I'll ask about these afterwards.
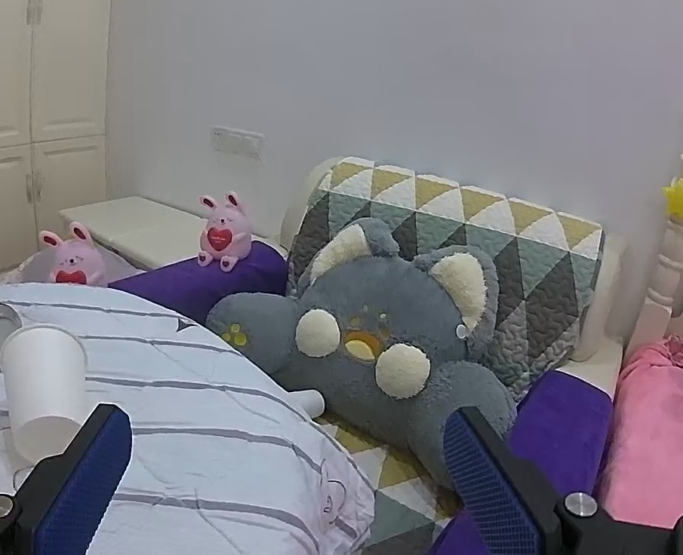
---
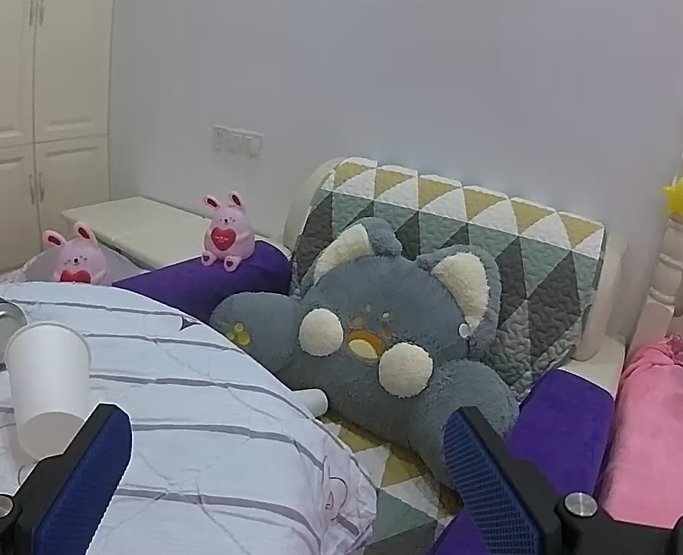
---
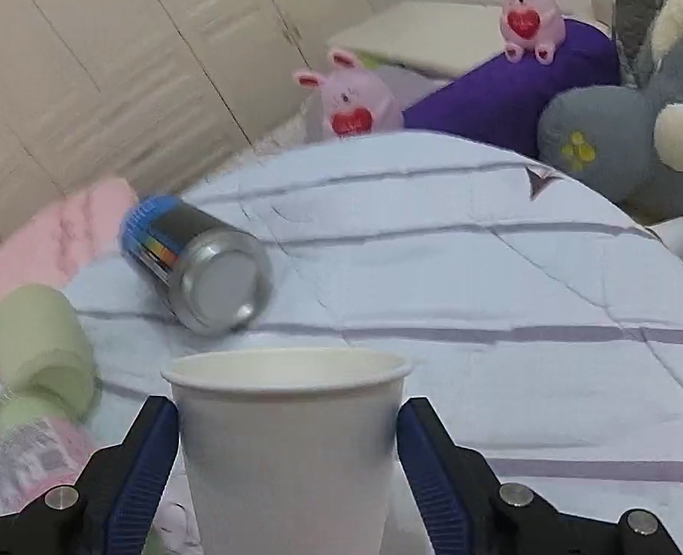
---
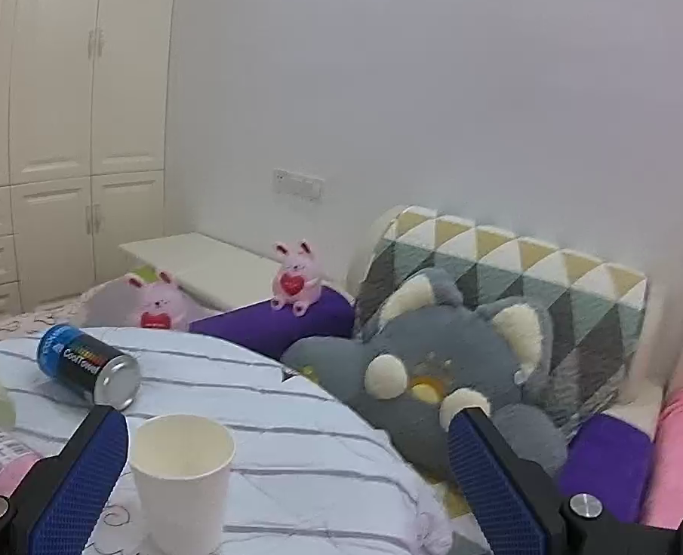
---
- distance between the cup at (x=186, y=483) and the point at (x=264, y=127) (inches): 62
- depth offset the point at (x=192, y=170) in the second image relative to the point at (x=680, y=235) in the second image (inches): 37
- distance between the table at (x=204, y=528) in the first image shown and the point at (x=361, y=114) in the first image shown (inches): 44
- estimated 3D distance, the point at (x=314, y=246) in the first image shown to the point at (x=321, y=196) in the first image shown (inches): 5
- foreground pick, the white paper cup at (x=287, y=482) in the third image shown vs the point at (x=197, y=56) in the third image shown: white paper cup at (x=287, y=482) in the third image shown
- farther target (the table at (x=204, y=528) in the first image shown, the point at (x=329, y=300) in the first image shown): point at (x=329, y=300) in the first image shown
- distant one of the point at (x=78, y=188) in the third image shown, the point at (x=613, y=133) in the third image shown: point at (x=78, y=188) in the third image shown
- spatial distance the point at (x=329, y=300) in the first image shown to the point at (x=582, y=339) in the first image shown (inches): 19
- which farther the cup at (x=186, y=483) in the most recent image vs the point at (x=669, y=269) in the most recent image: point at (x=669, y=269) in the most recent image
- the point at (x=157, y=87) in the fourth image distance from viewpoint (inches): 80
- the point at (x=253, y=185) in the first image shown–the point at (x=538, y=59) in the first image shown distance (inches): 38
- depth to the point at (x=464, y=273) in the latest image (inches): 40
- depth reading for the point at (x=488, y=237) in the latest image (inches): 42
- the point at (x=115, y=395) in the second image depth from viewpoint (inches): 13
